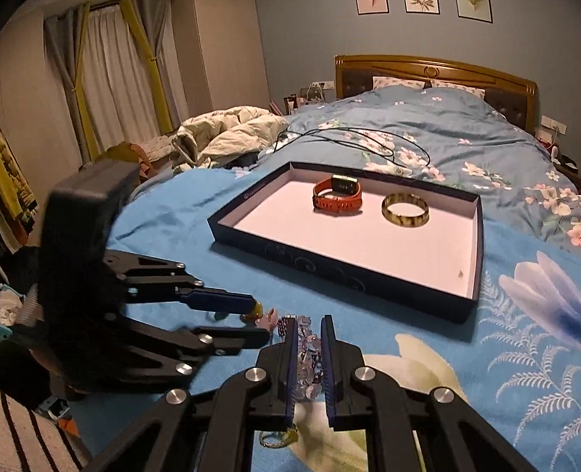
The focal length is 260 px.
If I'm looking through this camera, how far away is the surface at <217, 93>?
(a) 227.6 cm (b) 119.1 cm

(a)

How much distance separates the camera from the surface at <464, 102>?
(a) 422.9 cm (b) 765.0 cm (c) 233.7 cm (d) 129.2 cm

(d)

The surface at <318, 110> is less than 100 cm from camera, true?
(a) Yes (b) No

(b)

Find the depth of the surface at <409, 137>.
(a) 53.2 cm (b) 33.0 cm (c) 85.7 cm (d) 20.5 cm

(c)

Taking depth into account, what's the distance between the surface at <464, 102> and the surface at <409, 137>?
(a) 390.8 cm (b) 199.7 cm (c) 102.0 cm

(c)

